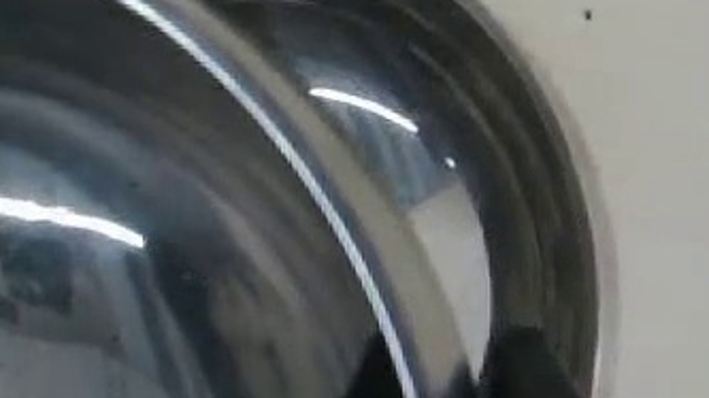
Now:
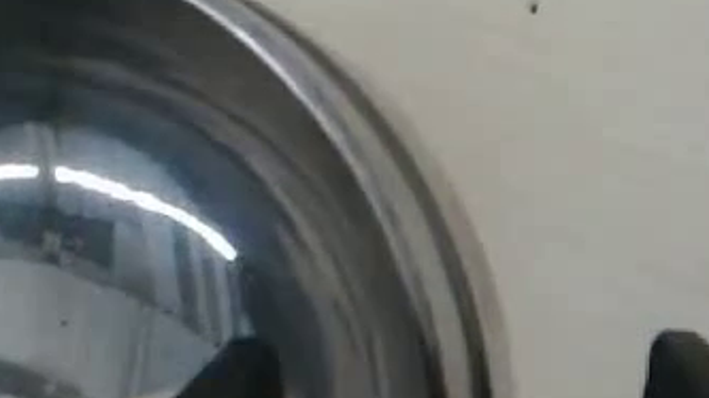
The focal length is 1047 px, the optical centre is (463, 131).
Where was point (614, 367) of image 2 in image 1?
[683, 332]
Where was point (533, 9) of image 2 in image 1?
[587, 16]
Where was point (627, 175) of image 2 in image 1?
[681, 159]
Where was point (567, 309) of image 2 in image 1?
[637, 284]
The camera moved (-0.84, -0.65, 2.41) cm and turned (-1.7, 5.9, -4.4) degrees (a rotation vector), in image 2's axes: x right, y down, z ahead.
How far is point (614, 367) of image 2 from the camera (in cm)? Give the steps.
Match in image 1: (683, 332)
Lens distortion: small
Corrected for the turn = (683, 332) rotated by (1.7, -5.9, 4.4) degrees = (557, 309)
Shift in y = 309 - 367 = -58 px
Pixels from centre = 309 - 131 = 178 px
Depth = (focal length × move down - pixels from centre × move ahead) / shift = (1047 × (-0.65) - 178 × 2.41) / (-58) = (-680.55 - 428.98) / (-58) = -1109.53 / (-58) = 19.1 cm
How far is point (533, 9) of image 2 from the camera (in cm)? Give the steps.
Match in image 1: (587, 16)
Lens distortion: small
Corrected for the turn = (587, 16) rotated by (1.7, -5.9, 4.4) degrees = (489, -9)
Shift in x = 489 - 533 = -44 px
Pixels from centre = 489 - 463 = 26 px
Depth = (focal length × move right - pixels from centre × move ahead) / shift = (1047 × (-0.84) - 26 × 2.41) / (-44) = (-879.48 - 62.66) / (-44) = -942.14 / (-44) = 21.4 cm
